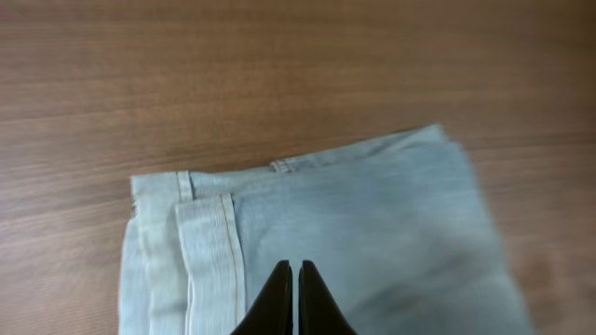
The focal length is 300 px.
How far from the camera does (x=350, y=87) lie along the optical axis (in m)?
0.278

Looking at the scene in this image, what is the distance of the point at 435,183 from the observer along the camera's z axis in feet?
0.923

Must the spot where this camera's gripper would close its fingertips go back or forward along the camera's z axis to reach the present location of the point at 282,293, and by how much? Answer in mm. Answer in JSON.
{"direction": "back", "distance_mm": 24}

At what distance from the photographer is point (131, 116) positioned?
0.225 metres

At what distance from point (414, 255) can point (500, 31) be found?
281 millimetres

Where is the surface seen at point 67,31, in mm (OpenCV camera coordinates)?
(-174, -103, 225)

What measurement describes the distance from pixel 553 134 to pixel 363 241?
0.264 metres

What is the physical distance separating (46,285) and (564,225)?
45.6 cm

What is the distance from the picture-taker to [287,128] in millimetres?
254

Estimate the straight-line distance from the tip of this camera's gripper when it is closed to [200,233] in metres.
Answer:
0.140

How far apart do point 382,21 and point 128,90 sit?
9.55 inches

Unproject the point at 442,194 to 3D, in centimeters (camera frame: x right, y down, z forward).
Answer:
(13.5, 2.5, 28.1)

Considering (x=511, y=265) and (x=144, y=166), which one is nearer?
(x=144, y=166)

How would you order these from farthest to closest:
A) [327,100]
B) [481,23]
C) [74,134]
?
[481,23]
[327,100]
[74,134]

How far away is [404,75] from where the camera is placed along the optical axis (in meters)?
0.297

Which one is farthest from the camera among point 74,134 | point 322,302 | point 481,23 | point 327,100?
point 481,23

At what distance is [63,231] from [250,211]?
4.91 inches

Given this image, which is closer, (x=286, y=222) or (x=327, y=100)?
(x=286, y=222)

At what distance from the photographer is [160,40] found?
0.793 feet

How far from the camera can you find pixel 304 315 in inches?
2.43

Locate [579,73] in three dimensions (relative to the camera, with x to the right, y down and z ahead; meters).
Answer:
(0.343, -0.115, 0.365)

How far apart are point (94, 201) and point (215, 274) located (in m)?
0.098

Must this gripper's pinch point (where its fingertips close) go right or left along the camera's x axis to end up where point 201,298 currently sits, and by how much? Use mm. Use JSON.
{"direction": "left", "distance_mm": 66}

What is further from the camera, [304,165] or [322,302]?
[304,165]

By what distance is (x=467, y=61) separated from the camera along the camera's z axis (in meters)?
0.322

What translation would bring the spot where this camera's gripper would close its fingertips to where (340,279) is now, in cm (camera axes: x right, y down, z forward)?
(3.4, 5.5, 14.6)

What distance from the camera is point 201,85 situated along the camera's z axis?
243 mm
